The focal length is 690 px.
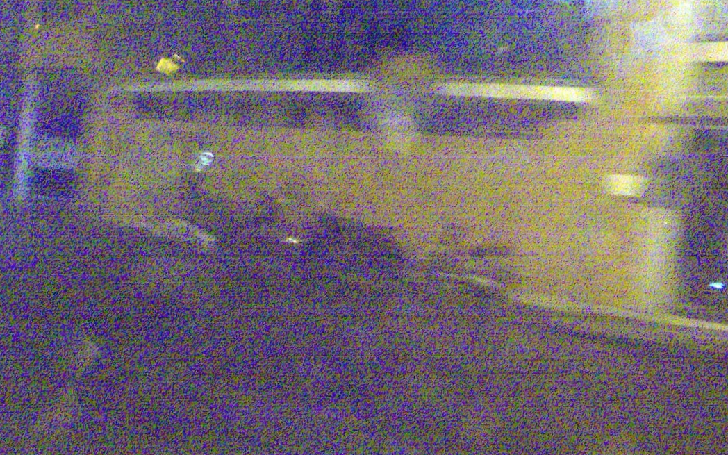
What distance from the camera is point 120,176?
1746 centimetres

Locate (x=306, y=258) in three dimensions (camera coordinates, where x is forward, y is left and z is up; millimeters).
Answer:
(12377, 1000, -535)

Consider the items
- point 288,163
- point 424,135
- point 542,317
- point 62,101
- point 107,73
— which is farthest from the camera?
point 62,101

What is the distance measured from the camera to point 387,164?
12629 millimetres

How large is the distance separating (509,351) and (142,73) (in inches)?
465

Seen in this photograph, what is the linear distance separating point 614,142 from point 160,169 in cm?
1106

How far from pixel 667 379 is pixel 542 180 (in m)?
4.61

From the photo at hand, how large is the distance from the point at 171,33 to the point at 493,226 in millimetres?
8525

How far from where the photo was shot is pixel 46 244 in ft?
39.7

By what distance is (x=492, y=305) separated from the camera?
1037 cm

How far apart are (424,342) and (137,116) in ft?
40.1

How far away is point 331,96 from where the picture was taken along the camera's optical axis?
12.6m

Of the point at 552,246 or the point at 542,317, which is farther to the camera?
the point at 552,246

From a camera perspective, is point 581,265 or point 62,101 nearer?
point 581,265

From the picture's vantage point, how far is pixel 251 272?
11330mm

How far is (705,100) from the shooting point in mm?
9684

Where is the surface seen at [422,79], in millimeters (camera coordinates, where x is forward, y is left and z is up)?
(11333, -989, 2361)

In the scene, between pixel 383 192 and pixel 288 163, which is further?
pixel 288 163

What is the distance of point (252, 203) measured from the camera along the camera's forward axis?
1460cm

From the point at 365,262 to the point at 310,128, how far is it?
335 centimetres

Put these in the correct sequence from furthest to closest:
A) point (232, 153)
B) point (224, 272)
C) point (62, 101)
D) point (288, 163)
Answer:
point (62, 101) > point (232, 153) > point (288, 163) > point (224, 272)

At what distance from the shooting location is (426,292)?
36.0 feet

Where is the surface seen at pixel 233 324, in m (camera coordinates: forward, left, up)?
(7.50, 1.40, -1.01)
